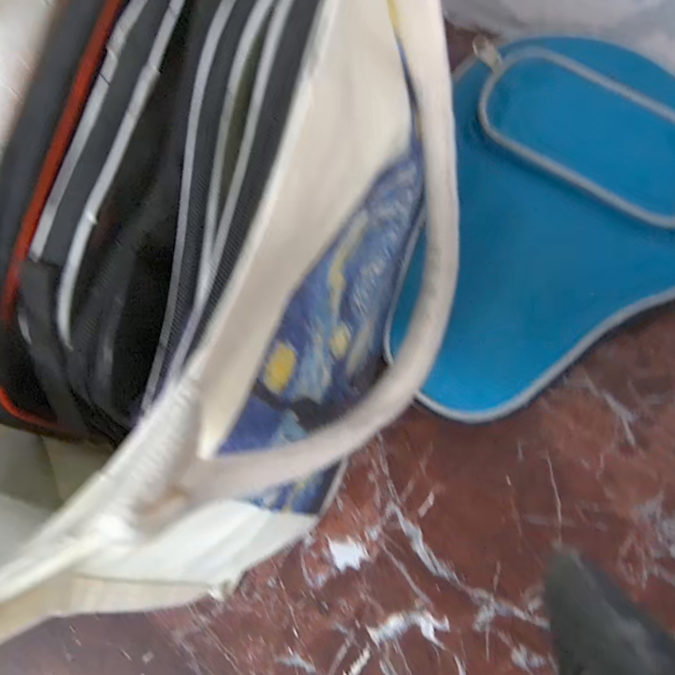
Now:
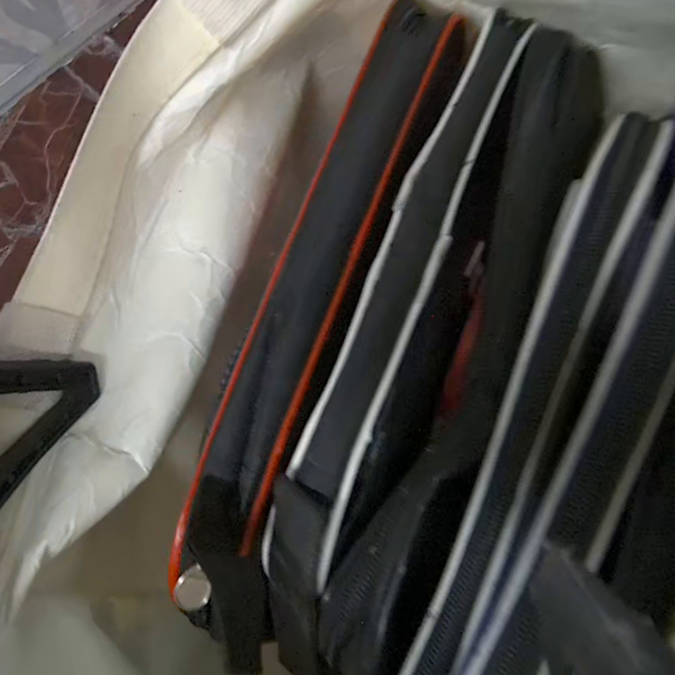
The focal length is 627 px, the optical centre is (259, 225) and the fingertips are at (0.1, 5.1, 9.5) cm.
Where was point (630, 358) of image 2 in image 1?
[268, 99]
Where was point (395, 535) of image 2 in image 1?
[113, 277]
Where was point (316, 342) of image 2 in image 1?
[47, 157]
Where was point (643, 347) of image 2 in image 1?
[275, 92]
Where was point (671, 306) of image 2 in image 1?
[291, 59]
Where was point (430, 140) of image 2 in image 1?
[137, 0]
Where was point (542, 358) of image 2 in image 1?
[211, 122]
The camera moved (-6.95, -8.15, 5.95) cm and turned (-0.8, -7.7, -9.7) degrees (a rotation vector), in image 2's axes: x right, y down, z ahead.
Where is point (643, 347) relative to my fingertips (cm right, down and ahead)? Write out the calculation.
Same point in image 1: (275, 92)
Lens distortion: small
Corrected for the turn = (275, 92) rotated by (0.8, 7.7, 9.7) degrees = (383, 93)
Disparity in x = 383 − 643 = -260 px
Pixels from centre = 383 − 259 = 124 px
Depth = (focal length × move right − pixels from centre × move ahead) / disparity = (627 × (-6.95) − 124 × 5.95) / (-260) = (-4357.65 − 737.8) / (-260) = -5095.45 / (-260) = 19.6 cm
Right of the camera ≈ 12.1 cm
Down from the camera ≈ 3.6 cm
From the fingertips = (right, down, depth) − fingertips = (12.1, 3.6, 19.6) − (0.1, 5.1, 9.5) = (12.0, -1.5, 10.1) cm
Between the fingers? no
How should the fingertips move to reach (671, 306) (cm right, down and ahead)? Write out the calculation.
Same point in image 1: (291, 59)
Lens distortion: small
Corrected for the turn = (291, 59) rotated by (0.8, 7.7, 9.7) degrees = (406, 62)
Disparity in x = 406 − 671 = -265 px
Pixels from centre = 406 − 259 = 147 px
Depth = (focal length × move right − pixels from centre × move ahead) / disparity = (627 × (-6.95) − 147 × 5.95) / (-265) = (-4357.65 − 874.65) / (-265) = -5232.3 / (-265) = 19.7 cm
Right of the camera ≈ 13.0 cm
Down from the camera ≈ 2.4 cm
From the fingertips = (right, down, depth) − fingertips = (13.0, 2.4, 19.7) − (0.1, 5.1, 9.5) = (12.9, -2.7, 10.2) cm
Between the fingers? no
